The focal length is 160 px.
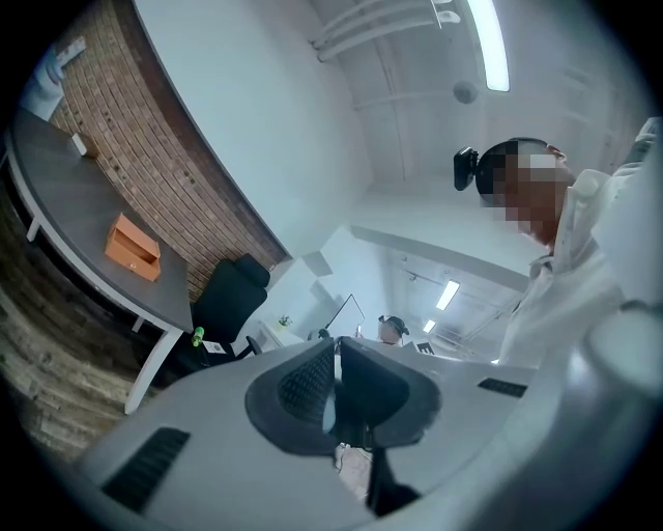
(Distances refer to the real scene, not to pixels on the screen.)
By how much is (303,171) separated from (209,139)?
802 mm

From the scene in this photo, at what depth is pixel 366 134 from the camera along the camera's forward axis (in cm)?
164.6

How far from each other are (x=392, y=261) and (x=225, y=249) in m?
3.16

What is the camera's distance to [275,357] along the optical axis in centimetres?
7.7

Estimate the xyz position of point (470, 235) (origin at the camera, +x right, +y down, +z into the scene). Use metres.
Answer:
(1.224, -0.234, 1.112)

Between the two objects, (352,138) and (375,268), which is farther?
(375,268)

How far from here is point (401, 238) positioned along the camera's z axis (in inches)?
56.20

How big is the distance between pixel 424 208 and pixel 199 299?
2.18 meters

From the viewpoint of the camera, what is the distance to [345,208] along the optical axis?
1901 mm

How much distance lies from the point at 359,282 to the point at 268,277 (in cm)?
183.0

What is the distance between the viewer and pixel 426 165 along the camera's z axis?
1599 millimetres

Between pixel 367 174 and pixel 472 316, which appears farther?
pixel 472 316

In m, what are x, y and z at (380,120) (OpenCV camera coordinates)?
(0.562, -1.654, 1.415)

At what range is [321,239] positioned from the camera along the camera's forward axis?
1.57 meters

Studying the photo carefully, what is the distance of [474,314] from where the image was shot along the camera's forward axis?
3091 mm

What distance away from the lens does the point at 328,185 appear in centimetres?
158.1

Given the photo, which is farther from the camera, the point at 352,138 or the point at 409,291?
the point at 409,291

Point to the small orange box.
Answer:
[132, 249]
